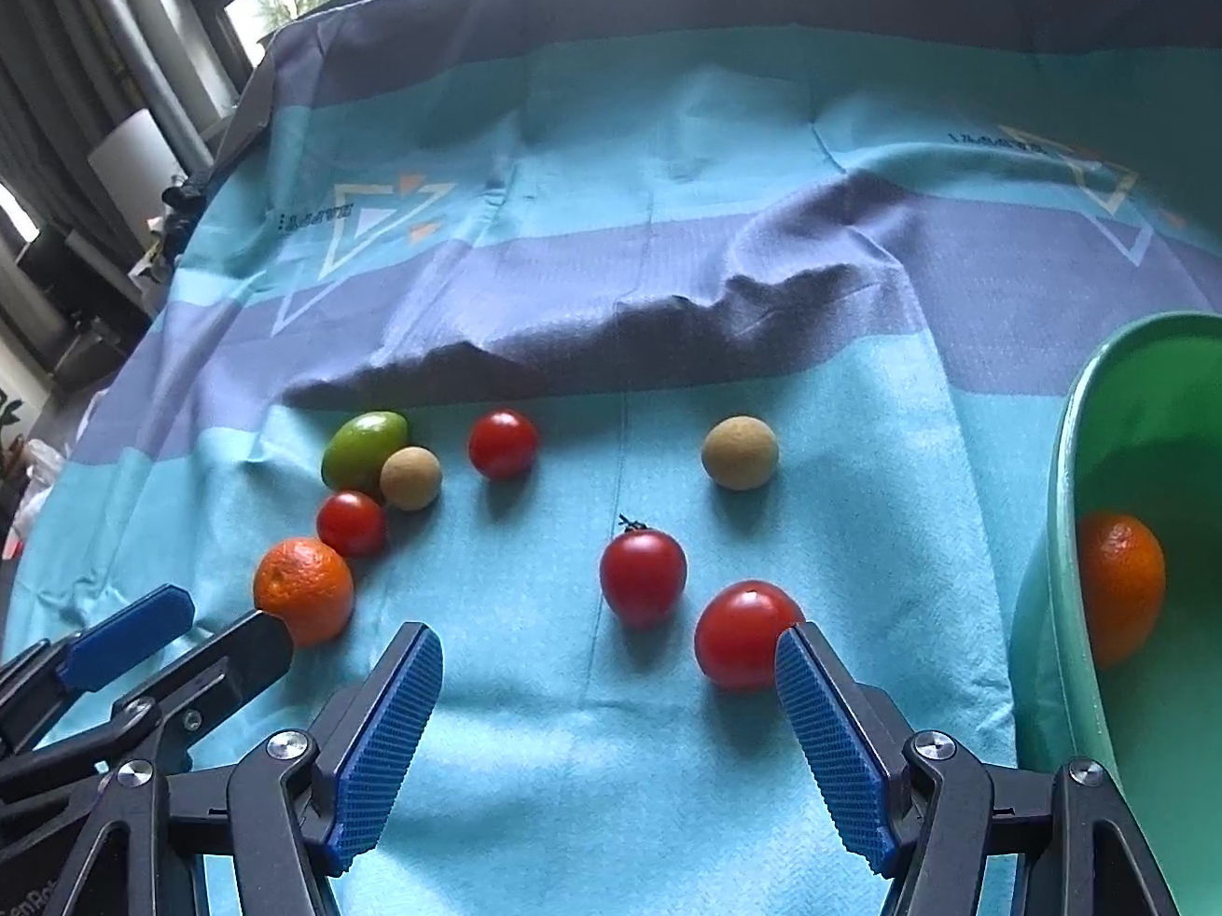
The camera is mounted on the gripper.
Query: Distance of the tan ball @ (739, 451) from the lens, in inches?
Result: I'd say 7.5 inches.
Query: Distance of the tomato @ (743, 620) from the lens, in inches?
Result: I'd say 5.9 inches.
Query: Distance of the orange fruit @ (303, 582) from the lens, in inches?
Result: I'd say 7.4 inches.
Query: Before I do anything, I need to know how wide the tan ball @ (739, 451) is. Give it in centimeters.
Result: I'd estimate 2.7 centimeters.
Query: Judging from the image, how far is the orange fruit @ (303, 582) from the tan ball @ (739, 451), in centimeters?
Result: They're about 16.2 centimeters apart.
